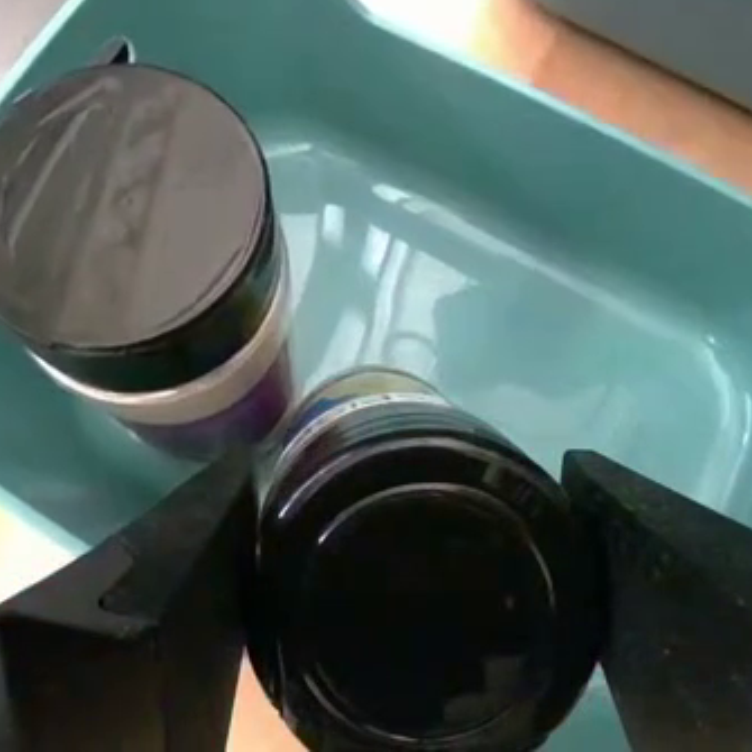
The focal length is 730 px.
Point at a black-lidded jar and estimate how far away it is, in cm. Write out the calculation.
Location: (425, 625)
Edges: (257, 558), (598, 558)
Span in the image = 598 − 257 = 341 px
Actual span ≈ 3.9 cm
Depth = focal length × actual span ÷ span in the image = 730 × 3.9 ÷ 341 = 8.3 cm
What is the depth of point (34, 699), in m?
0.04
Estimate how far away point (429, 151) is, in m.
0.22
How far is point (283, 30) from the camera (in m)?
0.20
